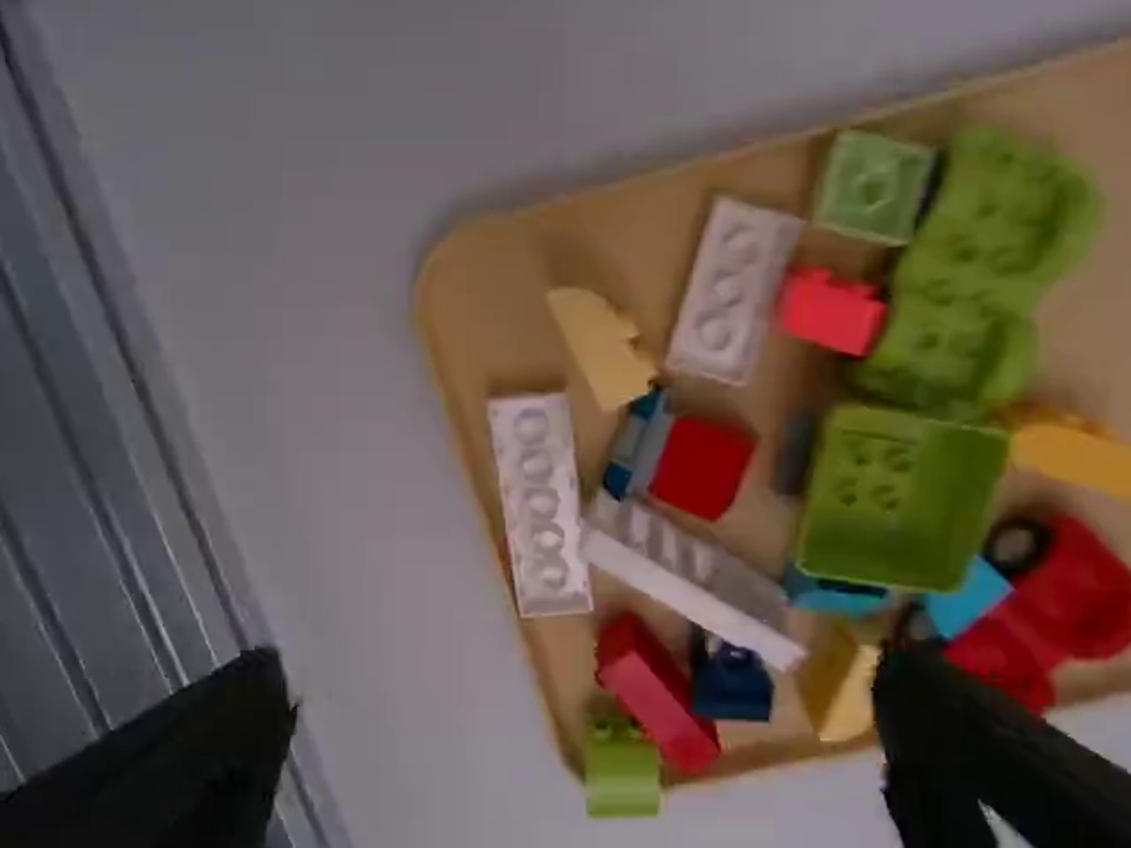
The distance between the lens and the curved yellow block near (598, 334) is 25.4 centimeters.
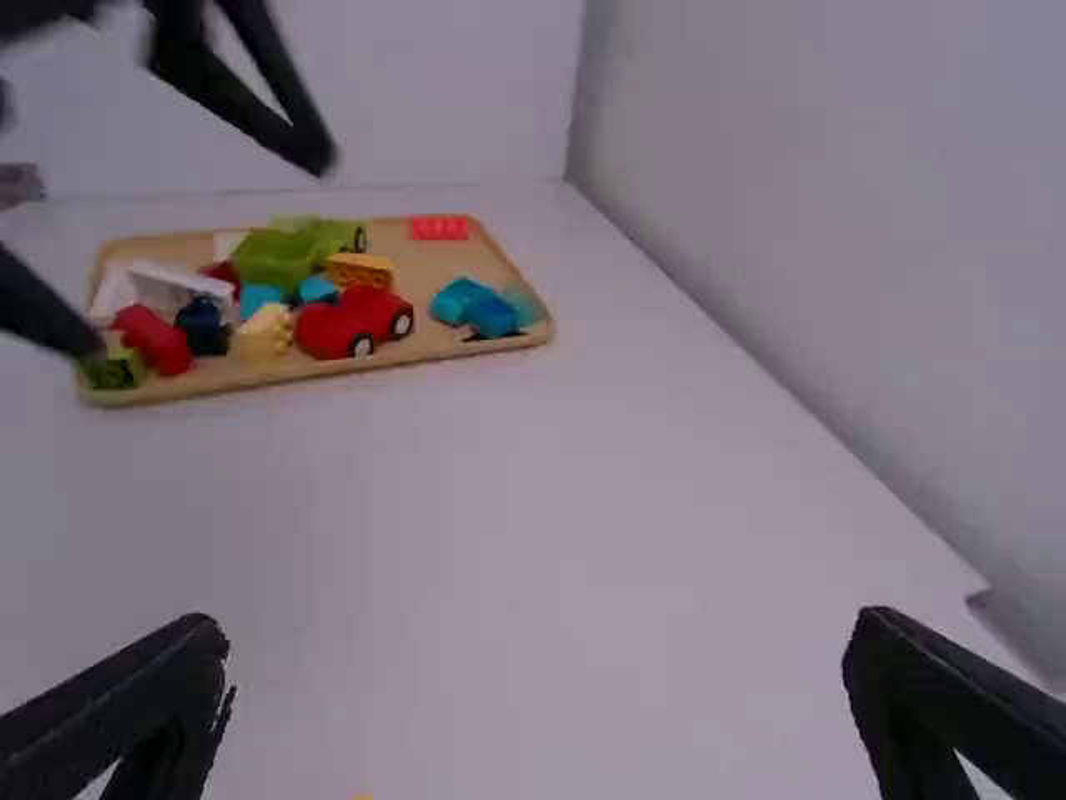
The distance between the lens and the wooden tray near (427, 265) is 67.0 centimeters.
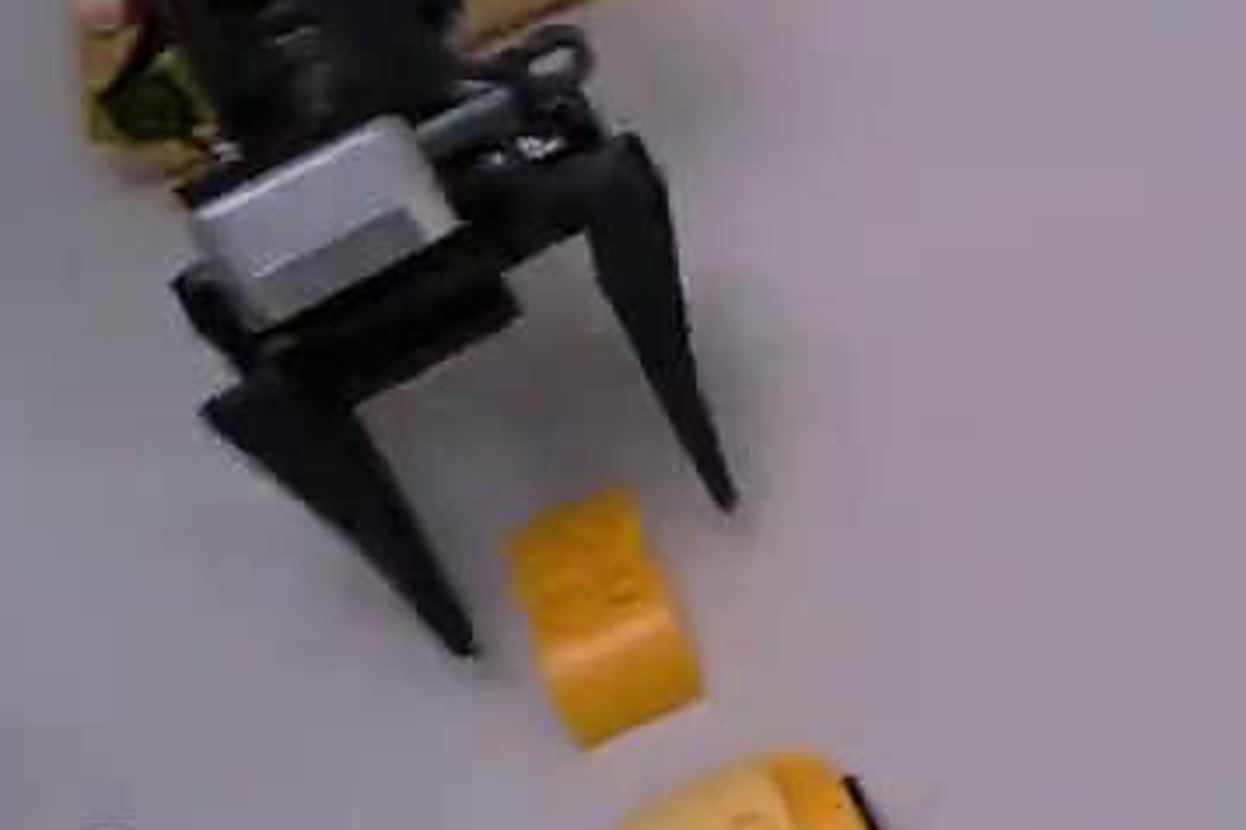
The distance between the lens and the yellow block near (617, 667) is 30.4 centimeters.
